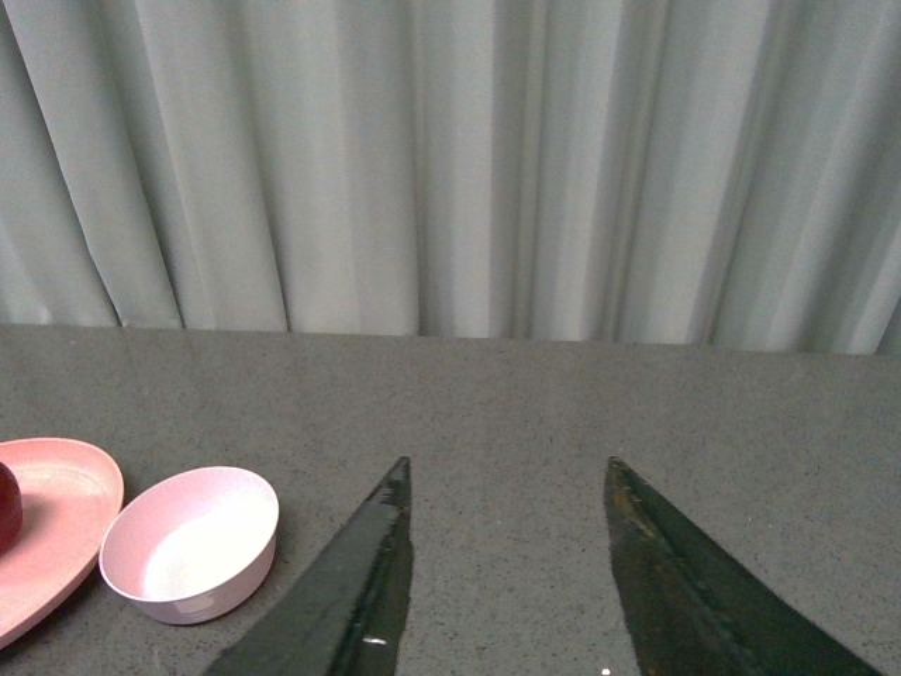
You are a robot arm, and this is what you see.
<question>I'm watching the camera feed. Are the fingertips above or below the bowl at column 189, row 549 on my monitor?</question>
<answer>above</answer>
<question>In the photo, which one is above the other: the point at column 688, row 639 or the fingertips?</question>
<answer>the fingertips</answer>
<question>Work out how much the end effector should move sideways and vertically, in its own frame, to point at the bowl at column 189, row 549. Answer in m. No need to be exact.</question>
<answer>left 0.21 m / down 0.28 m</answer>
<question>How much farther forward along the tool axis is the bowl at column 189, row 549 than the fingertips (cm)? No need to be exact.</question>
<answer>21 cm</answer>
